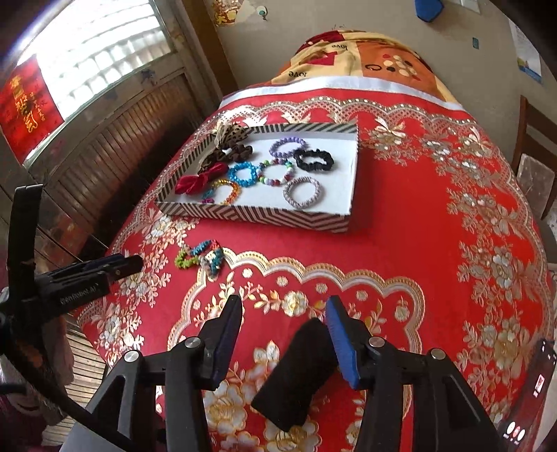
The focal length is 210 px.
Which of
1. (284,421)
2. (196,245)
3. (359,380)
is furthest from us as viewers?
(196,245)

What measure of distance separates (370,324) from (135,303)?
0.327 m

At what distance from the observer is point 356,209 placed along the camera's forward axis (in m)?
0.270

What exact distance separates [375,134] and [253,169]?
253 mm

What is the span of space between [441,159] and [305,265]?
12.81 inches

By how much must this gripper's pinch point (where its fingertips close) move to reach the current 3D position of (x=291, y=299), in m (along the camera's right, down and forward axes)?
(0.011, 0.020, 0.097)

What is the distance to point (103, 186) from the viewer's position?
1.374ft

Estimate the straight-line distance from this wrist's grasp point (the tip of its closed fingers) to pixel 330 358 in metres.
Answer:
0.078

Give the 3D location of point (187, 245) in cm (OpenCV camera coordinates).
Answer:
(-13.8, -0.1, 29.9)

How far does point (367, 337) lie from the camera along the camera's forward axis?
0.262 ft

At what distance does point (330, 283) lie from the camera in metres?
0.225

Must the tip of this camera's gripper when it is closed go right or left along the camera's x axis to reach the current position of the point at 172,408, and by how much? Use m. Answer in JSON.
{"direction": "left", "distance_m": 0.033}

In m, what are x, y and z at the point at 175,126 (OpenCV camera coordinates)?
(-0.368, -0.424, 0.605)

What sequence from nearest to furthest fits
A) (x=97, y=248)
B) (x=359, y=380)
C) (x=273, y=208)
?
(x=359, y=380) → (x=273, y=208) → (x=97, y=248)

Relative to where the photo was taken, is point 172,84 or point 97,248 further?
point 172,84

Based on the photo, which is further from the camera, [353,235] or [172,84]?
[172,84]

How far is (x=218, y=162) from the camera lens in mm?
386

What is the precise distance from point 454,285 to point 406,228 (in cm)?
9.5

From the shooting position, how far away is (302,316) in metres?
0.213

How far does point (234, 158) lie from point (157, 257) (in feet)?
0.741

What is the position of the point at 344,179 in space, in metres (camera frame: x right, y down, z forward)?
(0.097, -0.101, 0.301)

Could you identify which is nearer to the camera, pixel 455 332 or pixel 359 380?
pixel 359 380

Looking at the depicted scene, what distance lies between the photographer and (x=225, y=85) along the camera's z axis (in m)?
0.715

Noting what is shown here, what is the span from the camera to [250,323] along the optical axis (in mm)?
222

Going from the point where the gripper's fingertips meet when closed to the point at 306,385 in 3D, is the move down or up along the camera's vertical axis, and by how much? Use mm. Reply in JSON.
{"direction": "down", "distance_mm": 81}

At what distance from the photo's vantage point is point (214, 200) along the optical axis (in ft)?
1.125

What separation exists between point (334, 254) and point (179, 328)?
21.1 centimetres
